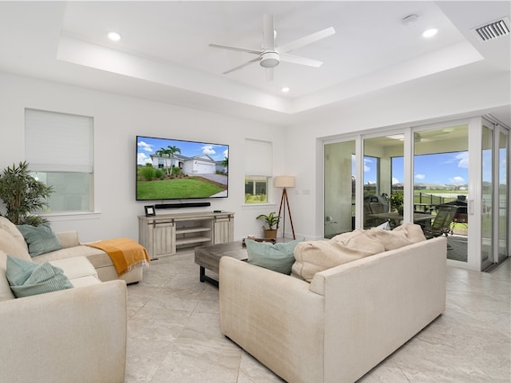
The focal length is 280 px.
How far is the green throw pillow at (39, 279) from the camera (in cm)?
153.0
